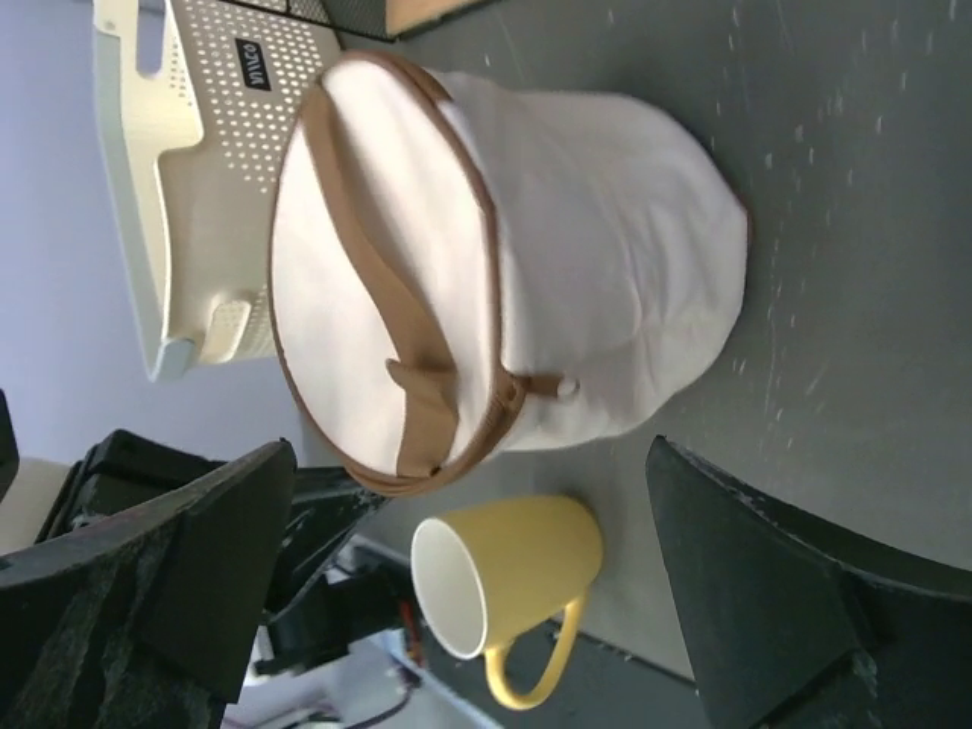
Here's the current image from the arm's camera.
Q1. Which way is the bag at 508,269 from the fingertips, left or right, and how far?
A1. 0.4 in right

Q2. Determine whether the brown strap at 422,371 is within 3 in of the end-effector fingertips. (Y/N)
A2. Y

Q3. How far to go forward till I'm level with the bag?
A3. 2.2 in

